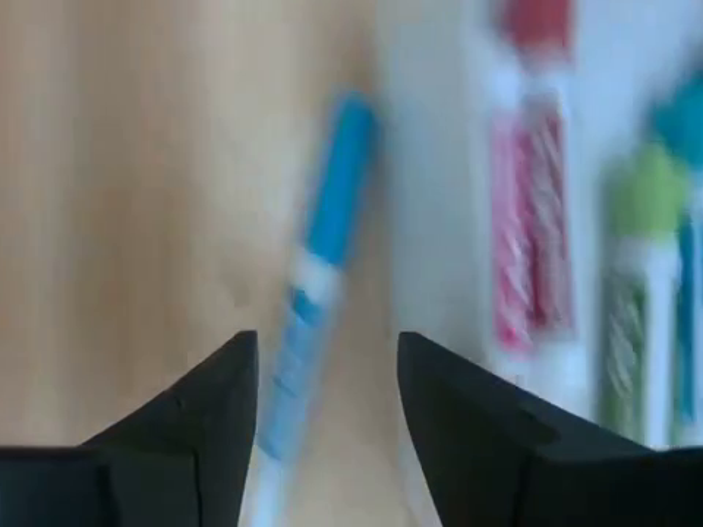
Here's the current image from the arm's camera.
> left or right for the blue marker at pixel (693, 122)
right
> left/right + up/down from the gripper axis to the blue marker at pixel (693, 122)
0.093 m to the right, 0.048 m up
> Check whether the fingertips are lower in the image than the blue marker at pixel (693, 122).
yes
